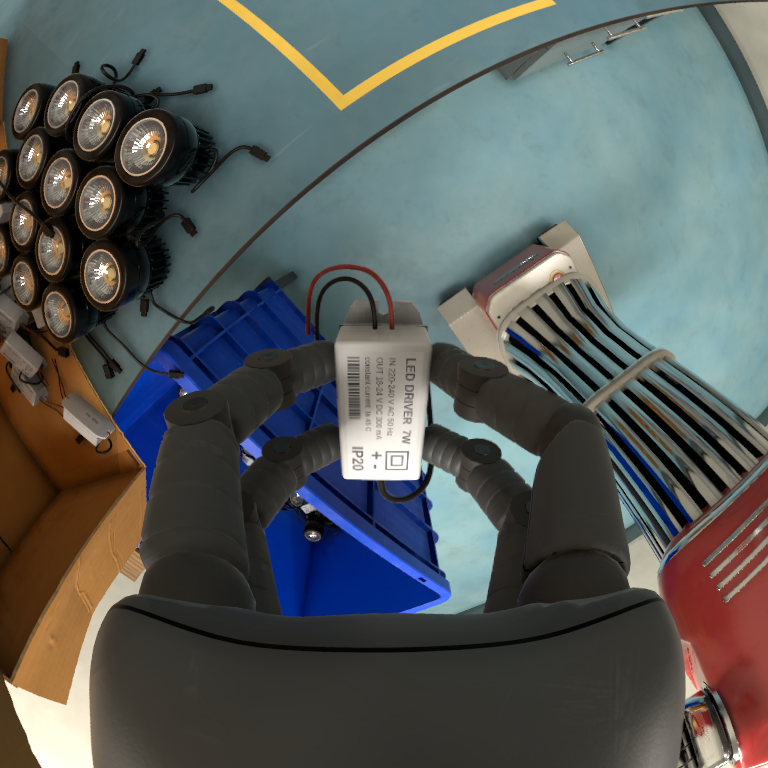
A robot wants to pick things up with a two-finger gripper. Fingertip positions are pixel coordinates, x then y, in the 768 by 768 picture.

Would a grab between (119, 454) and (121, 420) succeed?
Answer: No

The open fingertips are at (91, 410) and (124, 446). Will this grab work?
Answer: No

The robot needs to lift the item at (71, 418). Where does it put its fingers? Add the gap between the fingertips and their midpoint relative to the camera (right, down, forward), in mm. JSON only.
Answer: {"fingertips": [[69, 388], [117, 432]], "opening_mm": 90, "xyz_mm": [-362, 32, 317]}

